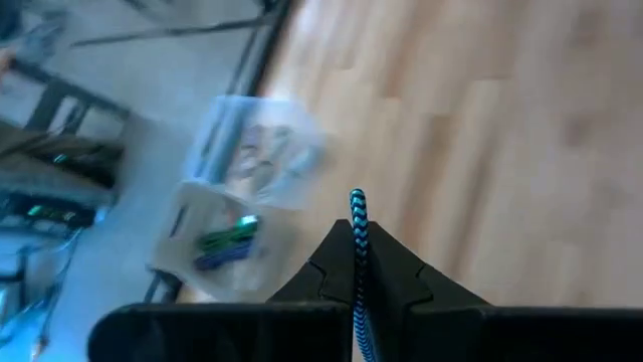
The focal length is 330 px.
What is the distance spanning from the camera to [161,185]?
2.082 meters

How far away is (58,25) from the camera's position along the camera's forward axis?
323.6cm

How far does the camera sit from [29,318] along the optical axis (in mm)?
2288

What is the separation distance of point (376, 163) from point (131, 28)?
363.5 cm

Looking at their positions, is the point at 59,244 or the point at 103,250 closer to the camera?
the point at 103,250

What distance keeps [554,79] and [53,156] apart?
9.246ft

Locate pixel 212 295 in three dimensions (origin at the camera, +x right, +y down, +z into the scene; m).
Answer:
(-0.151, 0.150, 0.441)

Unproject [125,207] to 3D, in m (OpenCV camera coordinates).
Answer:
(-1.355, 0.159, 2.203)

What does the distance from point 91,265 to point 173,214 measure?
2192 mm

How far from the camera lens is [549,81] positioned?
357mm

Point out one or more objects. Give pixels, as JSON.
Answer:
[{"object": "blue-and-black braided USB cable", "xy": [358, 205]}]

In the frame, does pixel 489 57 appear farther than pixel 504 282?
Yes

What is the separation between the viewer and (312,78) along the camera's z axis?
1.757ft

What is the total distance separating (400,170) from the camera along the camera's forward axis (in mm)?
409

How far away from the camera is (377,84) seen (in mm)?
468

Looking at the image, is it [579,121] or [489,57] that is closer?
[579,121]

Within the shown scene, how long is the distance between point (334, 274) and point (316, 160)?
1.358 feet

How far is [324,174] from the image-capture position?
46.5 cm
